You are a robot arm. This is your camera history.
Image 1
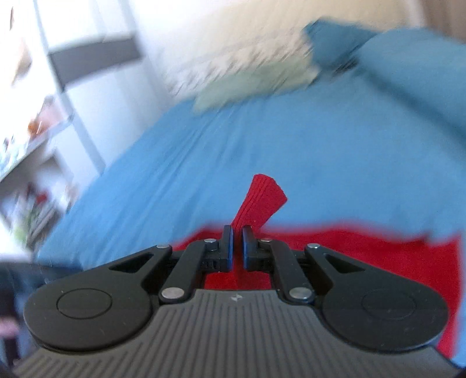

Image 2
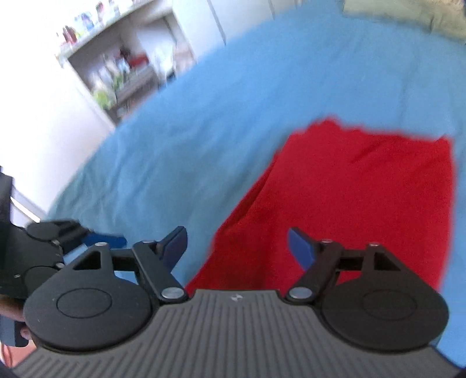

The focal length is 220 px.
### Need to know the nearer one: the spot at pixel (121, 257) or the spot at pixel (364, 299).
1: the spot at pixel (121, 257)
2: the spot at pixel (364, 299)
2: the spot at pixel (364, 299)

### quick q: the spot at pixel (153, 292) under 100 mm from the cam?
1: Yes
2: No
1: Yes

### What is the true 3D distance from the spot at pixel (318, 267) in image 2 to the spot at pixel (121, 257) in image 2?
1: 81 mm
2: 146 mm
1: 81 mm

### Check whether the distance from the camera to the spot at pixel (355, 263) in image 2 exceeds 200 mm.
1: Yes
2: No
2: No

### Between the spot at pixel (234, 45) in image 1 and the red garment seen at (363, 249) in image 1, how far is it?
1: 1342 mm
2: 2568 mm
1: 1342 mm

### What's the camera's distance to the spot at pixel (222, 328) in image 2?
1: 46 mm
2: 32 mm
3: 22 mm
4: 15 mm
1: 46 mm

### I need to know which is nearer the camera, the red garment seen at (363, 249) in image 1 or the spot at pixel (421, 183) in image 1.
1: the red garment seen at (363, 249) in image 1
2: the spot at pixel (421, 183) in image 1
1: the red garment seen at (363, 249) in image 1

